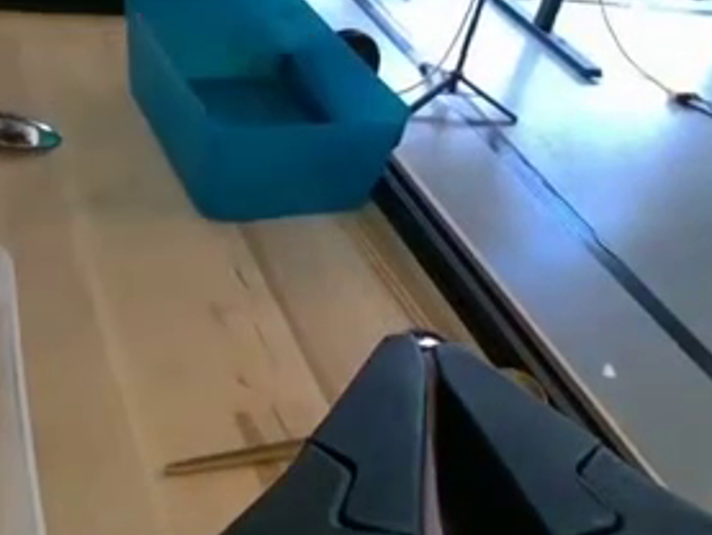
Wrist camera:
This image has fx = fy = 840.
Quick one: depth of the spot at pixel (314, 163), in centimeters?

46.7 cm

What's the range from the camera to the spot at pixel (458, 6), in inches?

135.5 in

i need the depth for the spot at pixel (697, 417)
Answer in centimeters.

178.9 cm

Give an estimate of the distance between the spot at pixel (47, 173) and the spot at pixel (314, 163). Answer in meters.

0.151 m

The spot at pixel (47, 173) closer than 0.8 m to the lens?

yes

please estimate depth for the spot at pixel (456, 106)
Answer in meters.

2.715 m

